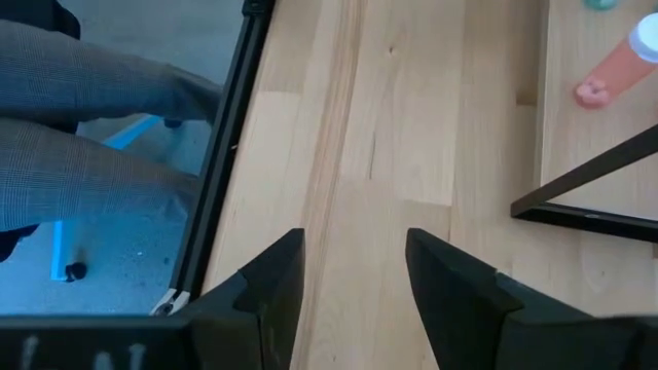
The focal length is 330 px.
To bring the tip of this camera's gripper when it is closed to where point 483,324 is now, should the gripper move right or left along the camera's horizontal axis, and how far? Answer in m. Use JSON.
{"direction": "right", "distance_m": 0.021}

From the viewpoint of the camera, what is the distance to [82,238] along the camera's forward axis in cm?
119.3

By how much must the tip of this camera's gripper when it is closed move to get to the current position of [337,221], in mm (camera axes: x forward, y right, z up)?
(167, -1, -11)

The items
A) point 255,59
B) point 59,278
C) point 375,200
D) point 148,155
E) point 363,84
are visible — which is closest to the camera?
point 375,200

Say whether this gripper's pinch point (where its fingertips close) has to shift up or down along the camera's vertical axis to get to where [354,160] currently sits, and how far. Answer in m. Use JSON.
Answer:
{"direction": "up", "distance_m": 0.040}

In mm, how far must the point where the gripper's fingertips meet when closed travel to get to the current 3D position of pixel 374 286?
163

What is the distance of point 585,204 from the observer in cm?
21.3

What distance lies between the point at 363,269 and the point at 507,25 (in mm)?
258

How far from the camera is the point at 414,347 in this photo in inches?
9.59

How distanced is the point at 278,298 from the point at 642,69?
0.775 ft

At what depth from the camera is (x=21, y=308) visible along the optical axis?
115.0 centimetres

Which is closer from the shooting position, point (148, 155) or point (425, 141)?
point (425, 141)

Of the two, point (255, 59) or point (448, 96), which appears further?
point (255, 59)

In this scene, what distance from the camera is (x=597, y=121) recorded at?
22.6 centimetres

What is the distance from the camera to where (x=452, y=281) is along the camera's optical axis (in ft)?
0.255

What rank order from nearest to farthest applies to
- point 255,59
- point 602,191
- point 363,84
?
point 602,191 < point 363,84 < point 255,59

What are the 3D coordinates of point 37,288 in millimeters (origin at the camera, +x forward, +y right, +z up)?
(1164, -1012, -359)

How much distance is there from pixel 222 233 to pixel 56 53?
1.819 ft

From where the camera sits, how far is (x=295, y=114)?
30.8 cm

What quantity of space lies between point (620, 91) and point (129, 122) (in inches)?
55.29

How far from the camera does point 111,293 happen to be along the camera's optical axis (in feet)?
3.702

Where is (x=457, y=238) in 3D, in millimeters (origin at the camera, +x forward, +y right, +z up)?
(260, 102, -41)

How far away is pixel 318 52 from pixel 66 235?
47.81 inches

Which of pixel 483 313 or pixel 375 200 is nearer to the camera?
pixel 483 313

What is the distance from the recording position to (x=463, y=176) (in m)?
0.273

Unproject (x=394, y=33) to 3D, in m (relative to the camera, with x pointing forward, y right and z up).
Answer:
(0.318, 0.065, 0.146)
